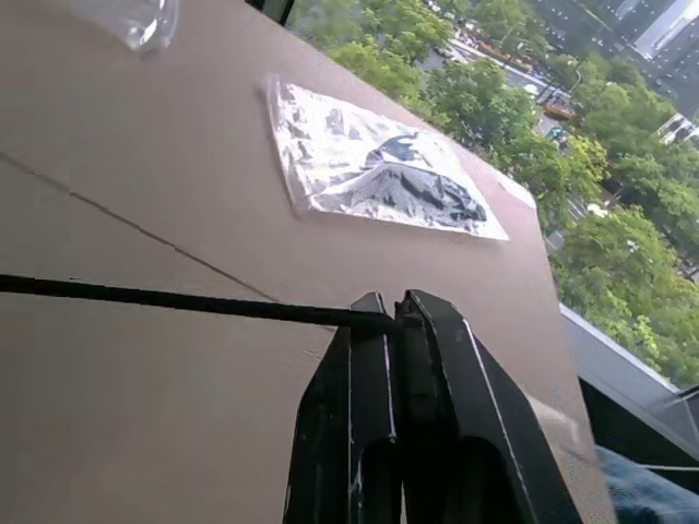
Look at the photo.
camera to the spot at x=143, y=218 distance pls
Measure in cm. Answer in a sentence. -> The spot at x=143, y=218 sits 25.9 cm from the camera.
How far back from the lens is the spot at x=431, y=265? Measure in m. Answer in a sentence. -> The distance between the lens and the spot at x=431, y=265 is 0.382 m.
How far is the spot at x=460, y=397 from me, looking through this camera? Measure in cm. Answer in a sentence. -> In this image, the depth of the spot at x=460, y=397 is roughly 6.2 cm.
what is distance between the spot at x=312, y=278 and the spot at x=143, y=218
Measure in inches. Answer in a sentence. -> The spot at x=143, y=218 lies at a distance from the spot at x=312, y=278 of about 4.5 in.
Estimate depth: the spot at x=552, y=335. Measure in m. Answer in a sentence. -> Relative to the camera, the spot at x=552, y=335 sits at a depth of 0.413 m.
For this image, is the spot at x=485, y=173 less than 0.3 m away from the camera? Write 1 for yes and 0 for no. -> 0
